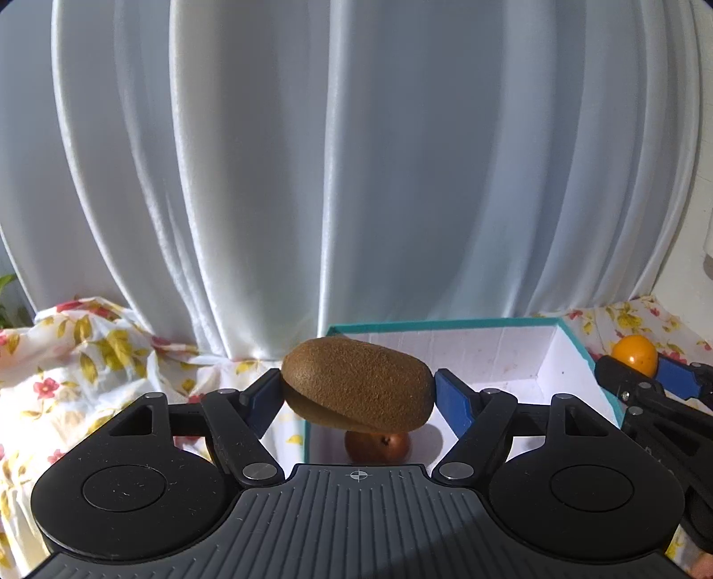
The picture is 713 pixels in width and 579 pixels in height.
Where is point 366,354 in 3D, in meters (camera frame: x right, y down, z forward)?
(0.004, 0.025, 0.137)

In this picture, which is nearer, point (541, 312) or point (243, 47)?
point (243, 47)

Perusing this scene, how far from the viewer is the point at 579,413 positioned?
0.076 m

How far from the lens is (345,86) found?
278 mm

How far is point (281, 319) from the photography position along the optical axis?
0.440m

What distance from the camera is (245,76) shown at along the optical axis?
0.887 feet

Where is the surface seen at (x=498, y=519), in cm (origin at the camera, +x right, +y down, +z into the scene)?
(2.6, 4.1, 4.6)

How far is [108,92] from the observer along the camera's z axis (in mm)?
247

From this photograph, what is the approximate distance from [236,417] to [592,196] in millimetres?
530

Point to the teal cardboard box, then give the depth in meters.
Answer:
[575,341], 0.323 meters

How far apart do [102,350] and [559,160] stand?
2.221ft

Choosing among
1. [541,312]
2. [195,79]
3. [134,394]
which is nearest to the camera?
[195,79]

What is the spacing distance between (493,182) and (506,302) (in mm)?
200

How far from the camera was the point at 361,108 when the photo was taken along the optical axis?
298 mm

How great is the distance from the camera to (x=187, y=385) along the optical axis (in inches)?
16.49

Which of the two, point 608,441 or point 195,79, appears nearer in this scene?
point 608,441

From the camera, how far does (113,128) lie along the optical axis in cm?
27.3

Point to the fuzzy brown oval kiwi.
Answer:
(358, 389)

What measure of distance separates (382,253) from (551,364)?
10.45 inches
